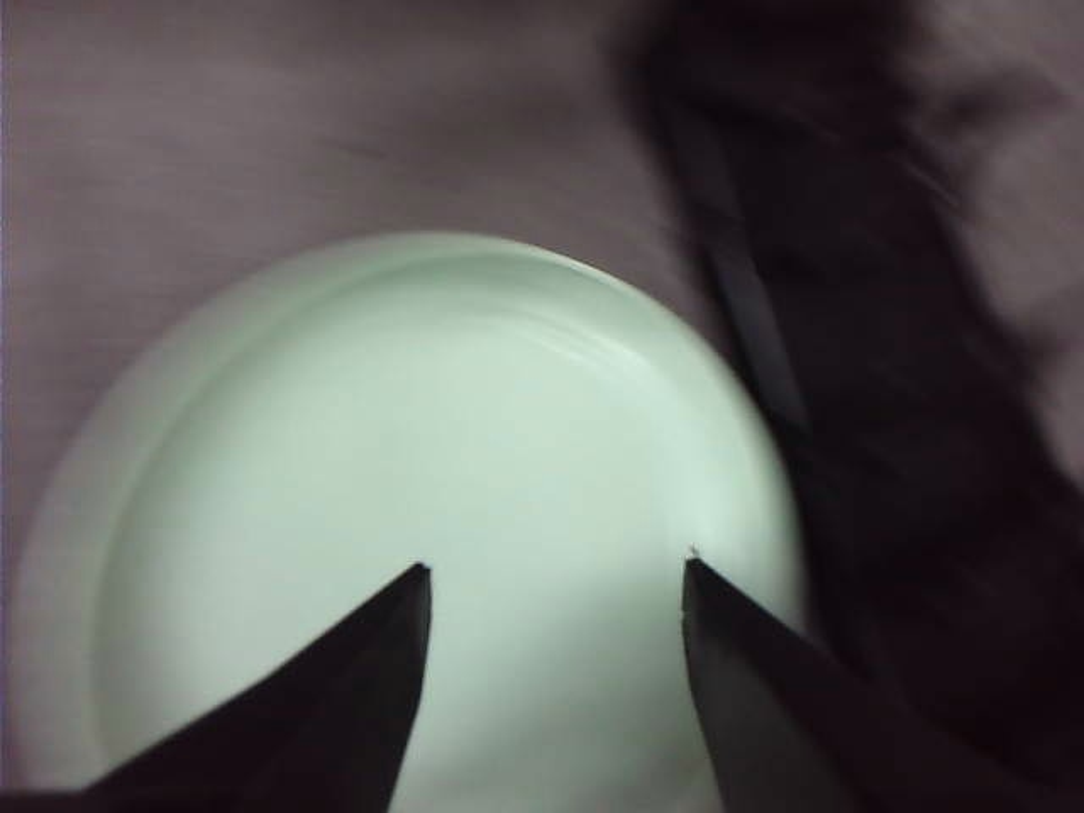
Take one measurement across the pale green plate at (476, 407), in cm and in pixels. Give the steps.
Actual size ≈ 24.7 cm
Opposite edges: (49, 494), (795, 549)
Size in the image = sqrt((795 - 49)^2 + (549 - 494)^2) = 748 px
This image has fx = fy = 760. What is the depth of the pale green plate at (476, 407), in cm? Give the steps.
Distance = focal length * actual size / size in the image = 760 * 24.7 / 748 = 25.1 cm
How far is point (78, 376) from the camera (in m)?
0.24
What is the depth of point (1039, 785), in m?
0.27
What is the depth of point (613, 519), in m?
0.27
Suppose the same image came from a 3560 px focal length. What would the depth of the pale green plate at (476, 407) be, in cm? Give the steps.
Distance = focal length * actual size / size in the image = 3560 * 24.7 / 748 = 117.6 cm
